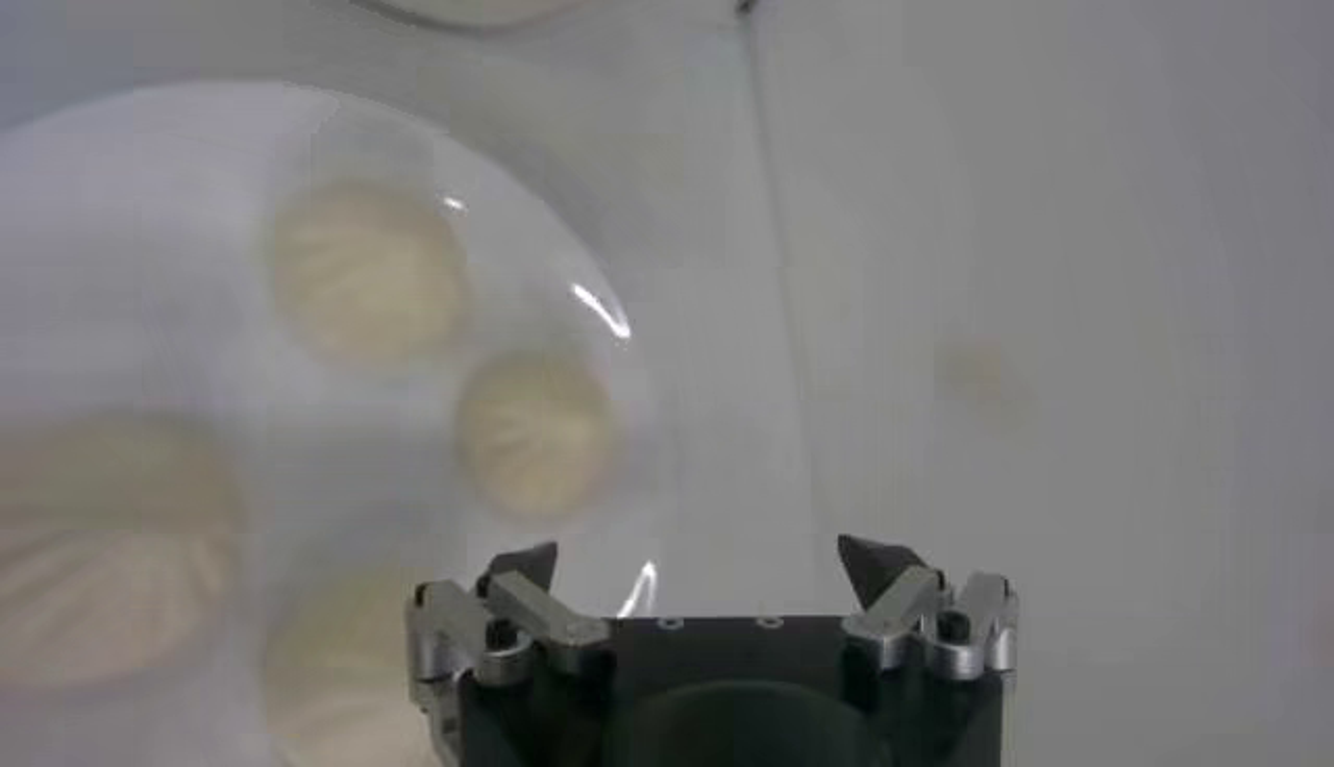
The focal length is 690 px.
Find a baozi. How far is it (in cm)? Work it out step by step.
Location: (536, 426)
Edge pixels: (534, 351), (534, 517)
Span in the image = 517 - 351 = 166 px
Real span ≈ 8.6 cm
Distance = focal length · real span / span in the image = 690 · 8.6 / 166 = 35.7 cm
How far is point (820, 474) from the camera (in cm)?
54.1
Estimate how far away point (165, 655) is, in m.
0.230
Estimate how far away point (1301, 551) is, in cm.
35.6
